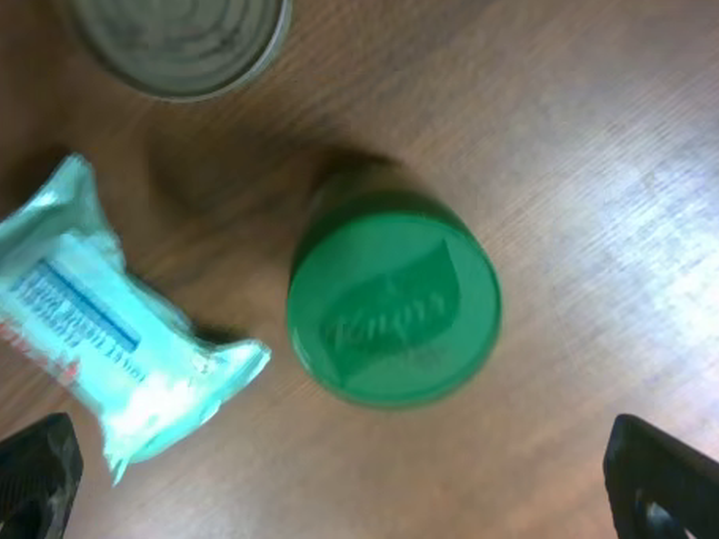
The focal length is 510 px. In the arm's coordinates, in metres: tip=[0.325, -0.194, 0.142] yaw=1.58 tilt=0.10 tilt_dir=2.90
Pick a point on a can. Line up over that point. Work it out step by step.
Can: pixel (180, 30)
Spot straight below the gripper: (341, 303)
Offset right in the picture ≈ -0.054 m
Offset up in the picture ≈ 0.079 m
Picture right, in the arm's axes = (cos(yaw), sin(yaw)) = (cos(1.58), sin(1.58)) = (-0.009, 1.000)
Picture up, in the arm's axes = (-sin(yaw), cos(yaw)) = (-1.000, -0.009)
Move = offset right * picture right + offset up * picture up = -0.054 * (-0.009, 1.000) + 0.079 * (-1.000, -0.009) = (-0.079, -0.055) m
Target = tip + move = (0.325, -0.194) + (-0.079, -0.055) = (0.246, -0.249) m
Distance to move = sqrt((-0.079)^2 + (-0.055)^2) = 0.096 m
Lined up before the move (within 0.02 m)? 0.096 >= 0.02, so no
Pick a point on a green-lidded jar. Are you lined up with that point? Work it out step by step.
Green-lidded jar: pixel (394, 296)
Spot straight below the gripper: (341, 303)
Offset right in the picture ≈ 0.016 m
Offset up in the picture ≈ 0.002 m
Picture right, in the arm's axes = (cos(yaw), sin(yaw)) = (cos(1.58), sin(1.58)) = (-0.009, 1.000)
Picture up, in the arm's axes = (-sin(yaw), cos(yaw)) = (-1.000, -0.009)
Move = offset right * picture right + offset up * picture up = 0.016 * (-0.009, 1.000) + 0.002 * (-1.000, -0.009) = (-0.002, 0.016) m
Target = tip + move = (0.325, -0.194) + (-0.002, 0.016) = (0.323, -0.178) m
Distance to move = sqrt((-0.002)^2 + 0.016^2) = 0.016 m
Lined up (within 0.02 m)? 0.016 < 0.02, so yes
